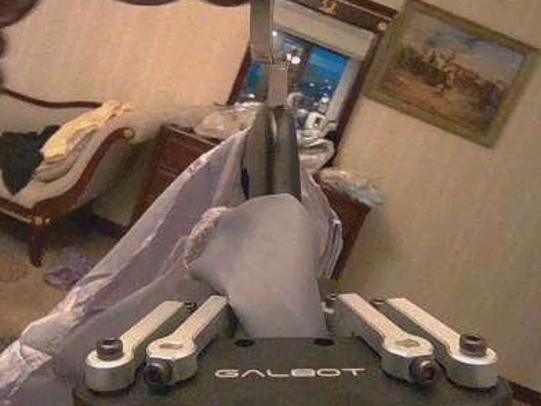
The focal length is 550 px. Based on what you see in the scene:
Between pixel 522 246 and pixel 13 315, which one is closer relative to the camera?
pixel 13 315

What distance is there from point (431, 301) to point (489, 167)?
2.978 ft

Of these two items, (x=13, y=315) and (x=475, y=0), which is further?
(x=475, y=0)

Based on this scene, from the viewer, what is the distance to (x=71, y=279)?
2.679m

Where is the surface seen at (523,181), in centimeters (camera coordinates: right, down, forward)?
(152.3, -13.4, 333.9)

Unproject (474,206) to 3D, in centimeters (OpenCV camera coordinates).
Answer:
(124.0, 1.6, 338.7)

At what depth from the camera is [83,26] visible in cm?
323.9

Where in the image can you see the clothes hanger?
(272, 126)

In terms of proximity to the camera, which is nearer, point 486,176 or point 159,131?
point 159,131

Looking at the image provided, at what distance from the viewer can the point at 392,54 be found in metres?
3.191

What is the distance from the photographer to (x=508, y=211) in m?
3.386

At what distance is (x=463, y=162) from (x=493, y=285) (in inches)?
31.85

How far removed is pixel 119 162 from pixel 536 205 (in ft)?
8.158

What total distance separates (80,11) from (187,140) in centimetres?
117.5

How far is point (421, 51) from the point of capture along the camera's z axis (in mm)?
3180

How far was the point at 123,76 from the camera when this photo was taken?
3297 mm

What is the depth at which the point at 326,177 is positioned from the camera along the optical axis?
295.0cm

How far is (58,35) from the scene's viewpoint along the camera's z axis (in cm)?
325.7
